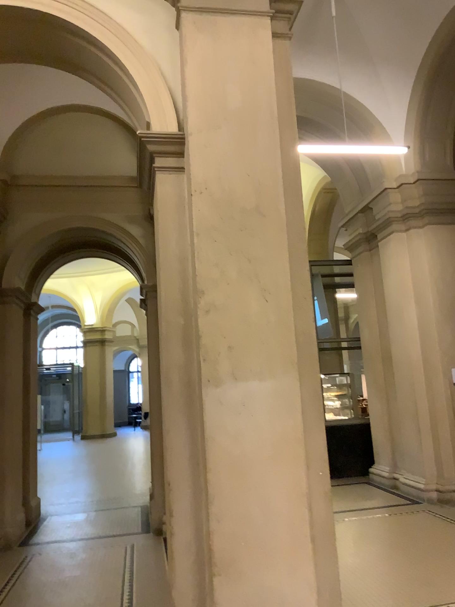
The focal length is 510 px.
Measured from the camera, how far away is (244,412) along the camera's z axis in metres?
2.63

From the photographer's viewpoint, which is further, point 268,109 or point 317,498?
point 268,109

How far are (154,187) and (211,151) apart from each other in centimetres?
41

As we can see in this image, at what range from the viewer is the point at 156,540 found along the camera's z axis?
3.36 meters

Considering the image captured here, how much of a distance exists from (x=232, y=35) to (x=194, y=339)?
1836 mm

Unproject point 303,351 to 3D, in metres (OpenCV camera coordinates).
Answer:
(0.44, 0.31, 2.88)

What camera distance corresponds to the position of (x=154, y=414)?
287 cm

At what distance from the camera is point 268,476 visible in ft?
8.48

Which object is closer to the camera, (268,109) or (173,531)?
(173,531)

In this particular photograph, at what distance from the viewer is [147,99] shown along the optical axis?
303 cm

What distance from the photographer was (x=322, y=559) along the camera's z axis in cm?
274

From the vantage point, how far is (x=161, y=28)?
3113 mm

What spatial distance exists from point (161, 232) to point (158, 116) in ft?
2.32

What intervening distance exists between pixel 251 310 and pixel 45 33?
2.21m

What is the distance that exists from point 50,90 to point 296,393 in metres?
2.66

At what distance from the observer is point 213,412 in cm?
262

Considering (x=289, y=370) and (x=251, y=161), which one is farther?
(x=251, y=161)

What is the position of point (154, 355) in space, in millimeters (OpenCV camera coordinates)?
(-414, 335, 2887)

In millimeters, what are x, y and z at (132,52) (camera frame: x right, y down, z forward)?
(-566, -1478, 3053)

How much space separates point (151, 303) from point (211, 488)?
3.51ft

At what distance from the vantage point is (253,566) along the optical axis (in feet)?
8.14
